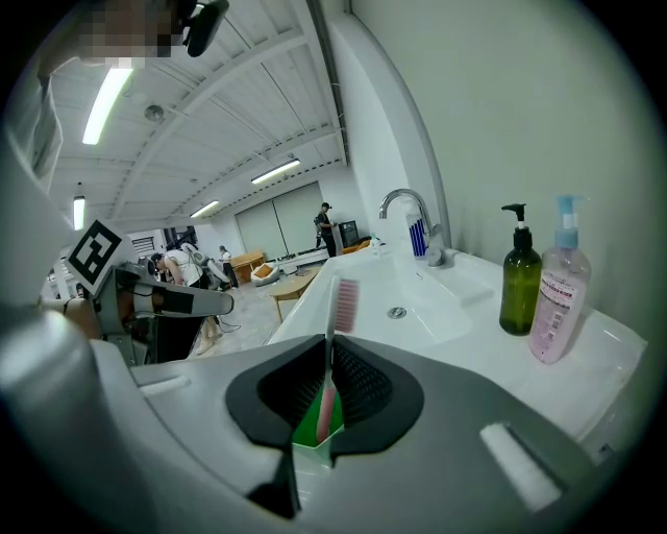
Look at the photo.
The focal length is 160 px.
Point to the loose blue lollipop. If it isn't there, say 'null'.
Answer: null
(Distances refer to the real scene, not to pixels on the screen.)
How far from the point at <221, 181> is the point at <381, 187>?
Answer: 3719 millimeters
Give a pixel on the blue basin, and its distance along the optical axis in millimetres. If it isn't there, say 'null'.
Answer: null
Where in the image can you see a basin? If it isn't there, say 'null'.
Answer: <417, 297>
